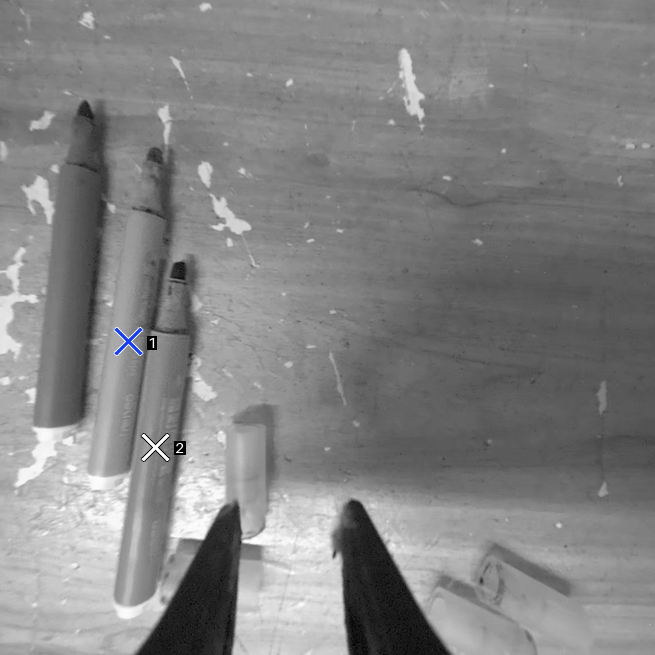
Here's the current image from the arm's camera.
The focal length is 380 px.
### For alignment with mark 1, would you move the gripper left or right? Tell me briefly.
Left, that's it.

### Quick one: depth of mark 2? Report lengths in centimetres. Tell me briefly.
I'd say 13.9 centimetres.

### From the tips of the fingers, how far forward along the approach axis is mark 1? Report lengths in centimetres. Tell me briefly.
I'd say 6.0 centimetres.

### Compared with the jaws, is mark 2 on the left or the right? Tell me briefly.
left

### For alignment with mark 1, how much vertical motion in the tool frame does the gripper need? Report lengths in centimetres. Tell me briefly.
1.3 centimetres up in the tool frame.

